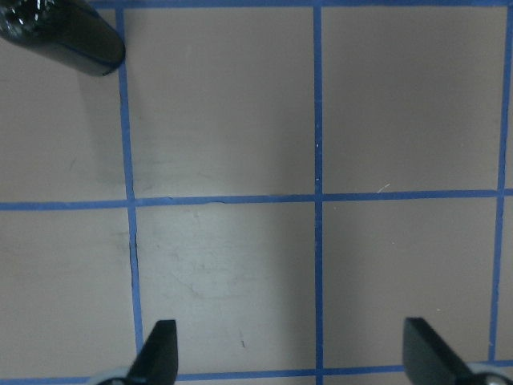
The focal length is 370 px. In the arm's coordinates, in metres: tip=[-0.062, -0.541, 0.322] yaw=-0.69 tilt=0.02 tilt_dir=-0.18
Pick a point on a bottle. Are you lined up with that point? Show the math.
Bottle: pixel (62, 30)
Going straight down, the gripper lands at: (263, 214)
Error right in the image ≈ -0.175 m
Error up in the image ≈ 0.182 m
Image right, in the arm's axes = (cos(yaw), sin(yaw)) = (cos(-0.69), sin(-0.69)) = (0.771, -0.637)
Image up, in the arm's axes = (-sin(yaw), cos(yaw)) = (0.637, 0.771)
Move = error right × image right + error up × image up = -0.175 × (0.771, -0.637) + 0.182 × (0.637, 0.771) = (-0.019, 0.252) m
New position = tip + move = (-0.062, -0.541) + (-0.019, 0.252) = (-0.081, -0.289) m
Length of the move = √((-0.019)² + 0.252²) = 0.253 m
Lined up (within 0.02 m)? 0.253 ≥ 0.02, so no
